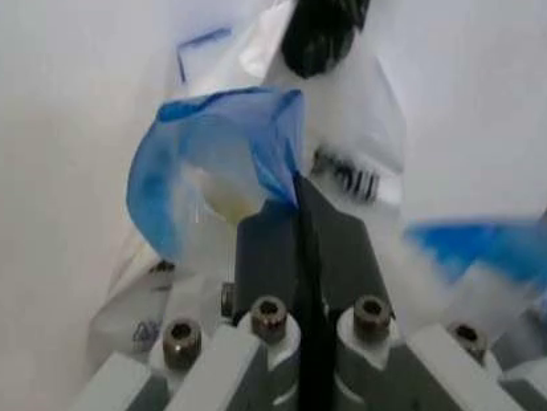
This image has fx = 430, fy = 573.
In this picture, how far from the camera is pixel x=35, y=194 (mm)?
The estimated depth of pixel x=35, y=194 from the camera is 415 mm.
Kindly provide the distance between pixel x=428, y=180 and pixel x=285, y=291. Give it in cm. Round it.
The actual distance between pixel x=428, y=180 and pixel x=285, y=291 is close to 53 cm.
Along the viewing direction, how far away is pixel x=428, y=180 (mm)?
Pixel x=428, y=180 has a depth from the camera of 590 mm.
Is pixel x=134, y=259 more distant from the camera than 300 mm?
Yes
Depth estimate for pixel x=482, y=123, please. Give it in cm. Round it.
In this image, the depth of pixel x=482, y=123 is roughly 58 cm.
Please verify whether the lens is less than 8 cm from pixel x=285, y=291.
No
